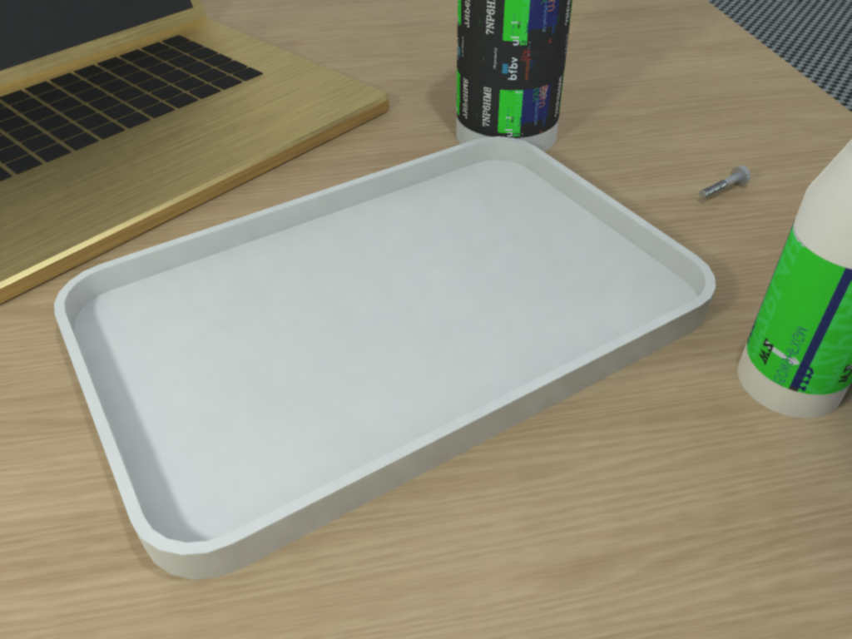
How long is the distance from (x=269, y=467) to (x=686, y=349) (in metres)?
0.197

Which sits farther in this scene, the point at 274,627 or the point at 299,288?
the point at 299,288

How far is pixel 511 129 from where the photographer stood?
45.8 cm

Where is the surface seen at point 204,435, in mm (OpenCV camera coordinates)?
(-93, 49, 307)

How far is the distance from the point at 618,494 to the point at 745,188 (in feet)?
0.805

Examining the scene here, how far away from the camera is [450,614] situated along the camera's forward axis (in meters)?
0.252

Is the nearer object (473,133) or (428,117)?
(473,133)

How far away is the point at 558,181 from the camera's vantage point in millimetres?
436

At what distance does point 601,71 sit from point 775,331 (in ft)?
1.092

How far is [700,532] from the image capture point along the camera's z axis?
273 millimetres

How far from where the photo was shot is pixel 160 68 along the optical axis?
55.3 centimetres

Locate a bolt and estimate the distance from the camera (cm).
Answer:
[735, 178], 43.7 cm

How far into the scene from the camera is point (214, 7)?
68.0 cm

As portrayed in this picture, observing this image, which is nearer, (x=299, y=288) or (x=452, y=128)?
(x=299, y=288)

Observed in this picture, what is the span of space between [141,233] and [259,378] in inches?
5.63

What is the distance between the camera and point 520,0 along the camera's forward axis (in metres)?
0.405

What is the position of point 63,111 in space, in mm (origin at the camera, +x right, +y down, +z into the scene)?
(-250, -143, 505)

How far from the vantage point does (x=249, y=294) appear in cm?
37.3
